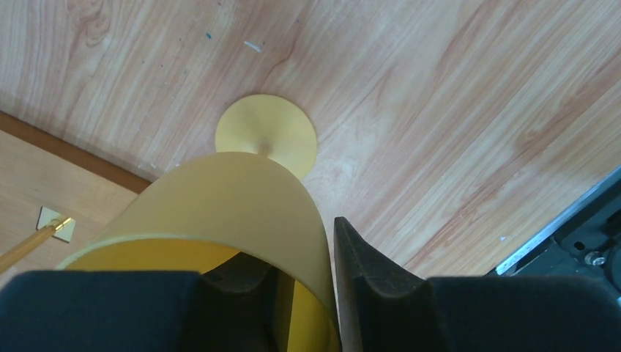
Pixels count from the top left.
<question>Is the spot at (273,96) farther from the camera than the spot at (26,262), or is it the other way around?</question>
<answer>the spot at (26,262)</answer>
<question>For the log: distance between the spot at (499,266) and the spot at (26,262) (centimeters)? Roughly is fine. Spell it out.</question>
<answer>forty centimetres</answer>
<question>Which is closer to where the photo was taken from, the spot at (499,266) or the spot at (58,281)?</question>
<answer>the spot at (58,281)</answer>
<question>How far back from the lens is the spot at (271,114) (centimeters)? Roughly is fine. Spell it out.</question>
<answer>twenty-two centimetres</answer>
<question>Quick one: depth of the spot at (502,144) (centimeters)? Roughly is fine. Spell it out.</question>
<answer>twenty-three centimetres</answer>
